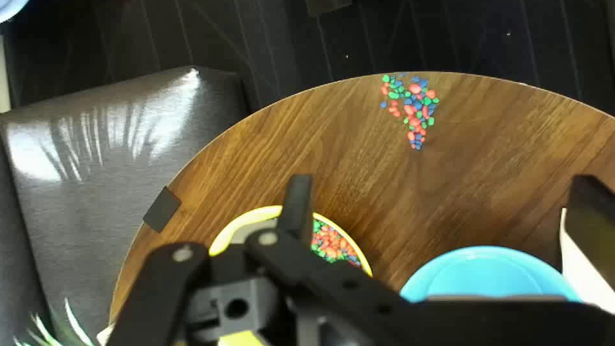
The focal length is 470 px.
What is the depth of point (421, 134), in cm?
46.7
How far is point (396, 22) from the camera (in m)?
1.461
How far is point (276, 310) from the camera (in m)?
0.117
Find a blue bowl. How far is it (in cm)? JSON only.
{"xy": [477, 271], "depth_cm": 46.5}
